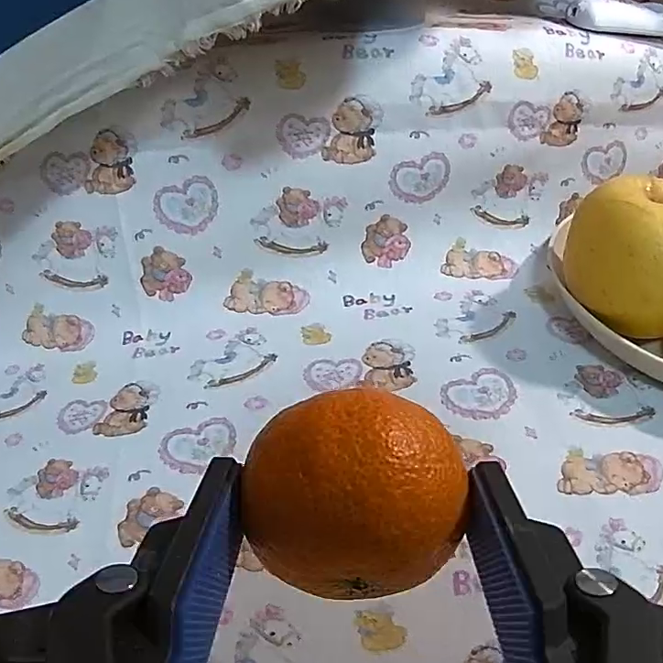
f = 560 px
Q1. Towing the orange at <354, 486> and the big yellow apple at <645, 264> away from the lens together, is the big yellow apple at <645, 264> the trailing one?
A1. no

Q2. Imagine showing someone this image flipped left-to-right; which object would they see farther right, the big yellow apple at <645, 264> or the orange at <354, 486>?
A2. the orange

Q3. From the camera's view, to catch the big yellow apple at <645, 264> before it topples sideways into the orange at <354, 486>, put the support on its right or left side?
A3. left

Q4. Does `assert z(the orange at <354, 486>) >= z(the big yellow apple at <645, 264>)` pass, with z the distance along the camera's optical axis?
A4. no

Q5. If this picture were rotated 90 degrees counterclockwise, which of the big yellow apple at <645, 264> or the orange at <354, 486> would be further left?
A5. the big yellow apple

